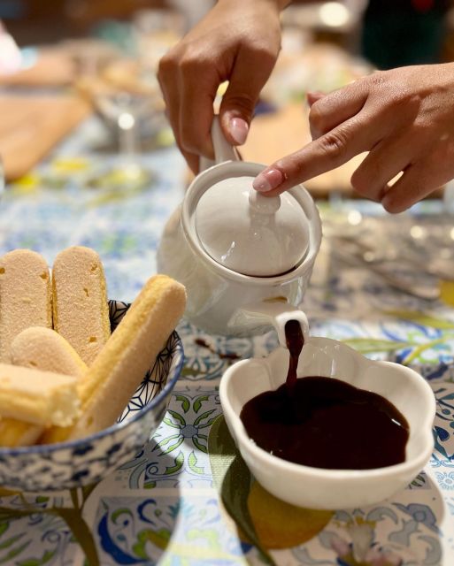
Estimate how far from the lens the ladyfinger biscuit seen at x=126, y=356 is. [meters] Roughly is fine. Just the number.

0.43

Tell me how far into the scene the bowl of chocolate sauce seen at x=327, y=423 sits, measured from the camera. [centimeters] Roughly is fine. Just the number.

45

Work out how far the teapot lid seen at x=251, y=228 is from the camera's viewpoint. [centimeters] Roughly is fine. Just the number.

49

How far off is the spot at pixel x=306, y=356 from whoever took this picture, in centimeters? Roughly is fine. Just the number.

49

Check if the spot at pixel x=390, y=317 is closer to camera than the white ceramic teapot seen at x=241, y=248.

No

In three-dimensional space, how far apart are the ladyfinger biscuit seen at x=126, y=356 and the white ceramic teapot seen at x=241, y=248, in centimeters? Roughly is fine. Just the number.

10

